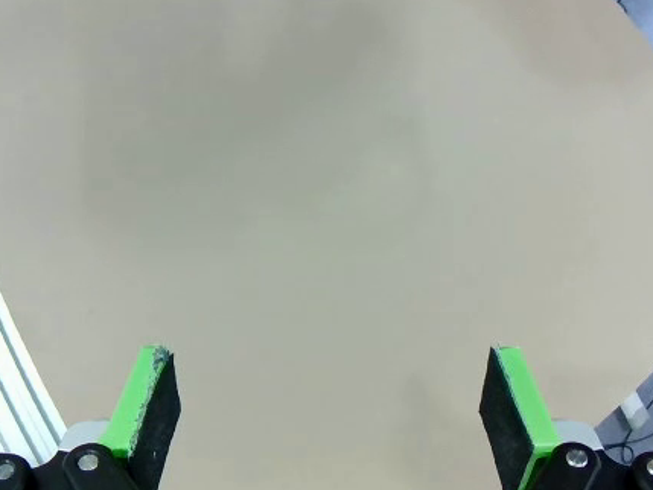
> Is pixel x=70, y=11 nearer the camera than pixel x=283, y=484, or is it the reverse?
pixel x=283, y=484
> what depth is pixel x=457, y=184 at
Give it in millimeters.
399 mm
> What's the z-distance of pixel x=84, y=25 from the camera, in millimeters?
406 mm
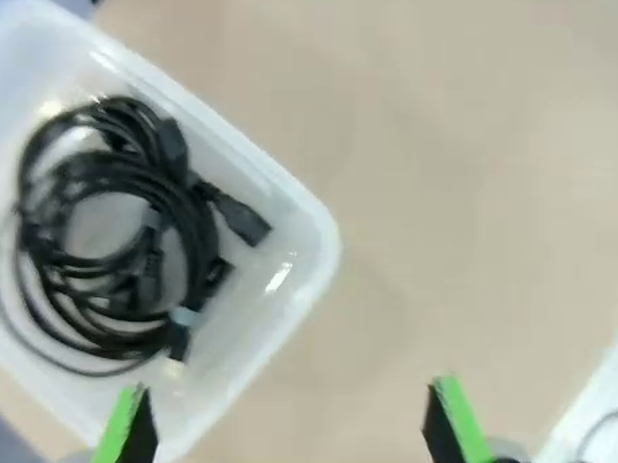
> Is pixel x=381, y=2 nearer the camera than pixel x=111, y=155, or is it the reverse?
pixel x=111, y=155
> what depth is pixel x=580, y=299 at
Give it in millimeters.
409 mm
> What's the z-distance of pixel x=315, y=124 from the camera, in millimeters?
417 mm
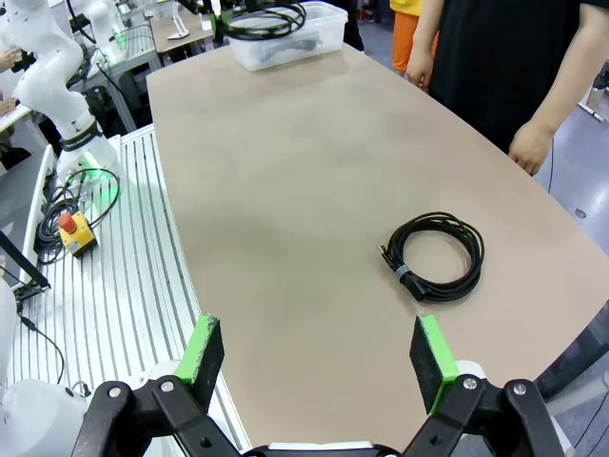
> Is pixel x=267, y=149 nearer the camera than pixel x=343, y=207, or is it the reverse?
pixel x=343, y=207
> what depth is pixel x=35, y=296 at
Give it in millimeters.
642 mm
> What's the z-distance of pixel x=541, y=188 from the camera, in millimeters?
515 mm
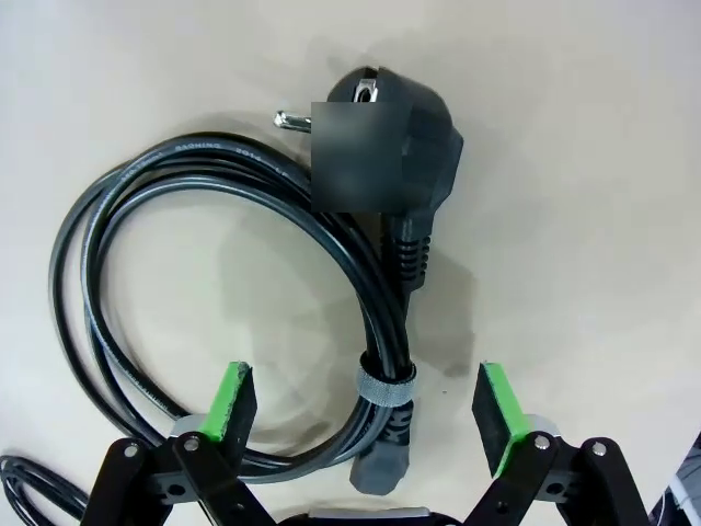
> Is pixel x=193, y=372 nearer the camera than pixel x=538, y=91, or is it the reverse?
pixel x=538, y=91
> what depth is pixel x=475, y=179 at
Give it in millimeters.
126 mm
> What's the z-distance of pixel x=206, y=49 from the camera, in millimeters?
115 mm
